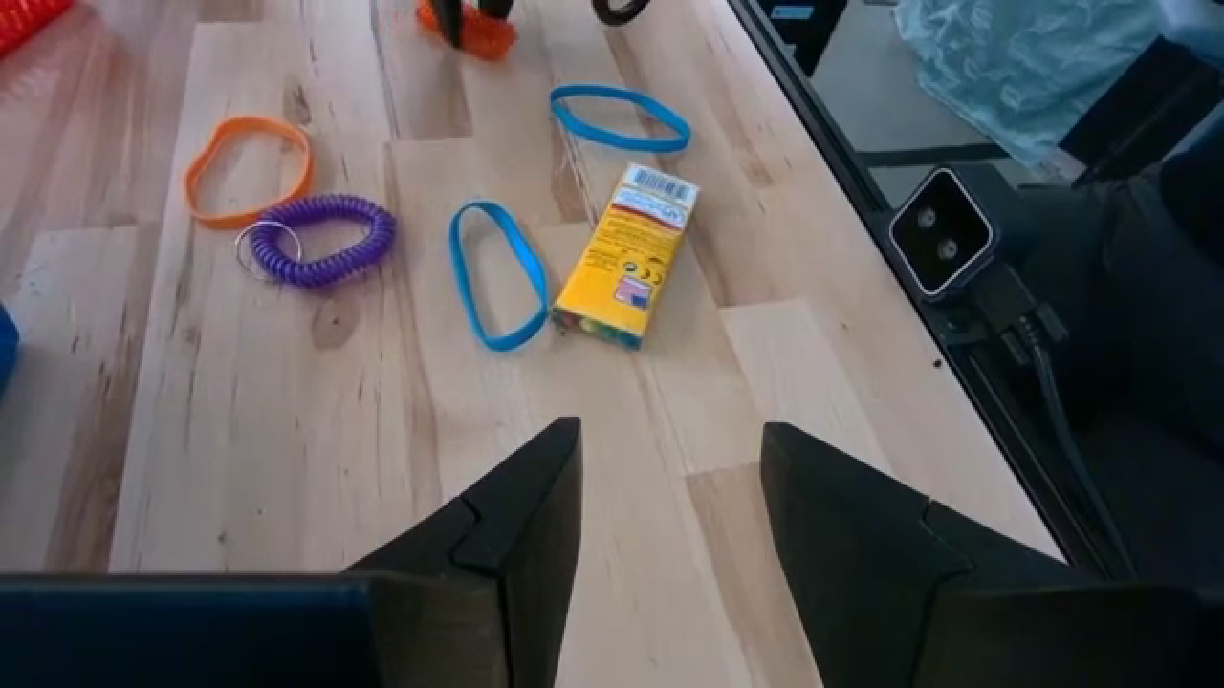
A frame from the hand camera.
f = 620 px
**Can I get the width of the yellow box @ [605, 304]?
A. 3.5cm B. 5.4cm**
A. 3.5cm

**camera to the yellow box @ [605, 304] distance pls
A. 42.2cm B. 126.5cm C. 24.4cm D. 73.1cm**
C. 24.4cm

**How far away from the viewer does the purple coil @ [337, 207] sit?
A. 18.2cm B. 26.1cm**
B. 26.1cm

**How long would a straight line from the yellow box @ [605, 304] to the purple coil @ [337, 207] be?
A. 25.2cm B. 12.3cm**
B. 12.3cm

